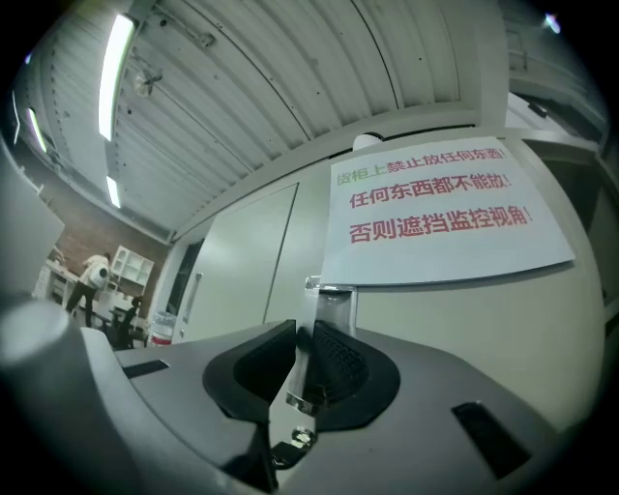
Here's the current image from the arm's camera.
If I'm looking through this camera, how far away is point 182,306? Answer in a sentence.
The depth is 26.0 centimetres.
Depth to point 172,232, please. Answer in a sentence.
It's 321.7 centimetres away.
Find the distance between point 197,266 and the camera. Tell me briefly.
Maybe 29.2 centimetres.
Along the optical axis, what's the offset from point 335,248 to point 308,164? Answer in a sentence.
Point 308,164 is 95.3 centimetres farther back.
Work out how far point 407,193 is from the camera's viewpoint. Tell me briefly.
Looks like 10.8 centimetres.
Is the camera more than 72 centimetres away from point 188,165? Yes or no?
yes
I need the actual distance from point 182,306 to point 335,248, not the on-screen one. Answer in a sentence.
I'd say 35.9 centimetres.
